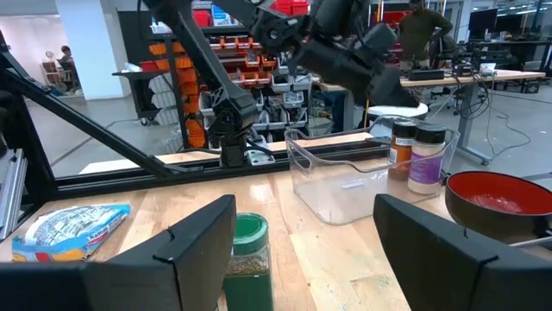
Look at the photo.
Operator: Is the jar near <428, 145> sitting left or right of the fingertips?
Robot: The answer is right.
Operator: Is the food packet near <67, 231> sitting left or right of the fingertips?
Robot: The answer is left.
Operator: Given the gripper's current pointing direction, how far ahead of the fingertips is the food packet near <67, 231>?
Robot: Still 207 millimeters.
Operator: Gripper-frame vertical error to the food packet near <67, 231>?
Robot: You'd move 163 millimeters down.
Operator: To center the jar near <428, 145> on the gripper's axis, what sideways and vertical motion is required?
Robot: Move the gripper 225 millimeters right and 81 millimeters down.
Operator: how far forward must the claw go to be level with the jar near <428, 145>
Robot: Close to 318 millimeters.
